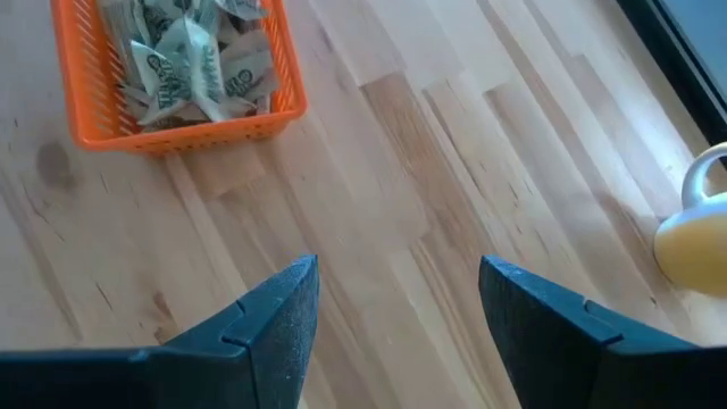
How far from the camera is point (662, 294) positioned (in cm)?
29.2

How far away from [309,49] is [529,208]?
8.06 inches

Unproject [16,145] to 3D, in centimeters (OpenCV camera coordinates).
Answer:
(-20.9, -3.6, 21.8)

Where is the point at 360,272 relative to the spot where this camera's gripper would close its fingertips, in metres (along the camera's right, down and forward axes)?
(-0.015, 0.026, 0.137)

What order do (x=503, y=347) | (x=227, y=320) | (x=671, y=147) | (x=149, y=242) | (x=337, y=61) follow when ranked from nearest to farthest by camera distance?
(x=227, y=320) < (x=503, y=347) < (x=149, y=242) < (x=337, y=61) < (x=671, y=147)

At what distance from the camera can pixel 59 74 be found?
23.1cm

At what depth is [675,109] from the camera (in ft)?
1.09

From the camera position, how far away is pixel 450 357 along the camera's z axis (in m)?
0.25

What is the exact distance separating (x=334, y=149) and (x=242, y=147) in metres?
0.06

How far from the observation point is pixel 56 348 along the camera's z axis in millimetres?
202

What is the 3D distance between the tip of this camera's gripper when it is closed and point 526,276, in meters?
0.03

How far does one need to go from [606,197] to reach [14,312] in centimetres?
40.7

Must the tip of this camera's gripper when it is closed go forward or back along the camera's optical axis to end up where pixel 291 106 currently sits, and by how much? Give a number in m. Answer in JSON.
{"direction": "forward", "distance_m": 0.108}

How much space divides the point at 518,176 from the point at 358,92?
0.14 meters

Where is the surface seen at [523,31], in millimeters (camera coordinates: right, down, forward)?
(133, -150, 315)

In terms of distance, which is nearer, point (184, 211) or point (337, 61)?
point (184, 211)

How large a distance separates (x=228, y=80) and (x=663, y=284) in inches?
14.20

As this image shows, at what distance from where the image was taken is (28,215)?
21.2 cm

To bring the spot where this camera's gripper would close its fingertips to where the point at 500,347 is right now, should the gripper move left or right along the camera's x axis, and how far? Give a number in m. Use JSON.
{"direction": "right", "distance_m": 0.023}

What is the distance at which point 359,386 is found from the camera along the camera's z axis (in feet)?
0.76

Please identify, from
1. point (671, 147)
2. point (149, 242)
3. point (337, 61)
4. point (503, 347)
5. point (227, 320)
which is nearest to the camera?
point (227, 320)

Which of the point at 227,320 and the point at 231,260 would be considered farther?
the point at 231,260

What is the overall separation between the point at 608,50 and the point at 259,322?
390mm

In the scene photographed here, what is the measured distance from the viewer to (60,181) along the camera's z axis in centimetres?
21.9

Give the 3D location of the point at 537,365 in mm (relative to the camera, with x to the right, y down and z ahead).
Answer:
(35, 33, 77)

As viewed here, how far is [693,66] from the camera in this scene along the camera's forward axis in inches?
12.81

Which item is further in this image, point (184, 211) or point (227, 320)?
point (184, 211)
